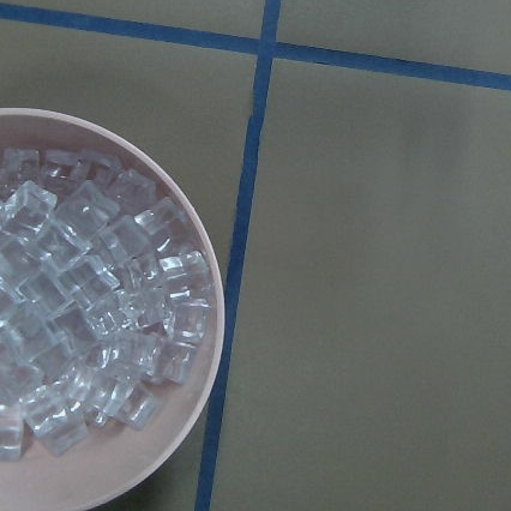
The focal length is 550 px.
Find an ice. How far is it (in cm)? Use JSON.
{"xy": [2, 426], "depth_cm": 31.2}
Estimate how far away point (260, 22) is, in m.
0.36
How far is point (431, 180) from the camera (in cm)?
36.6
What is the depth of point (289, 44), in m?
0.36
